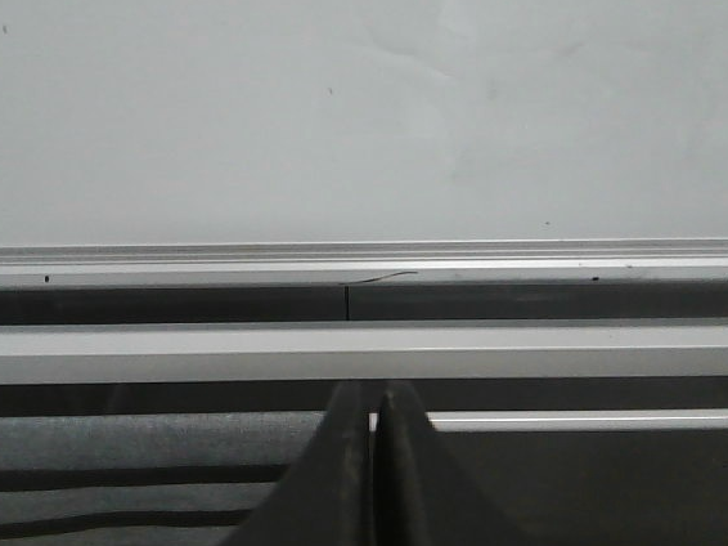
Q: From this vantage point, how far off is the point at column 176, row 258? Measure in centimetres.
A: Its depth is about 24.9 centimetres.
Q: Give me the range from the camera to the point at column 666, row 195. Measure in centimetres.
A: About 23.2 centimetres from the camera.
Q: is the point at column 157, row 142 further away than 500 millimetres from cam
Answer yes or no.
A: no
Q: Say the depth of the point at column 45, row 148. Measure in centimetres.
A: Roughly 22.2 centimetres from the viewpoint.
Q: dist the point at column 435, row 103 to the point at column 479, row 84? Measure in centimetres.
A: They're about 1.6 centimetres apart.
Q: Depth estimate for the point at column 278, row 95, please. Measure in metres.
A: 0.209 metres from the camera.
